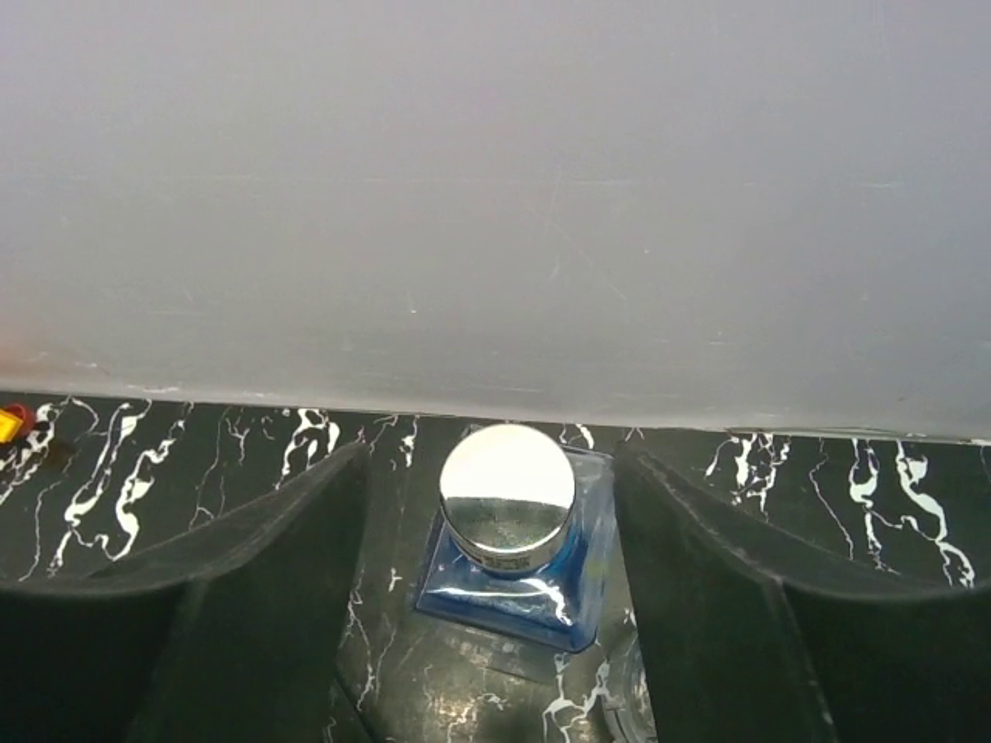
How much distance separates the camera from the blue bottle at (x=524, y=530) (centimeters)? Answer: 14.1 centimeters
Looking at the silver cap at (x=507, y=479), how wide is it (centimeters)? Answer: 3.2 centimeters
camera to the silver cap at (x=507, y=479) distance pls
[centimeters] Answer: 14.8 centimeters
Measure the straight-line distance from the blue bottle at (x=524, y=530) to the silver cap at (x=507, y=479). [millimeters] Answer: 13 millimeters
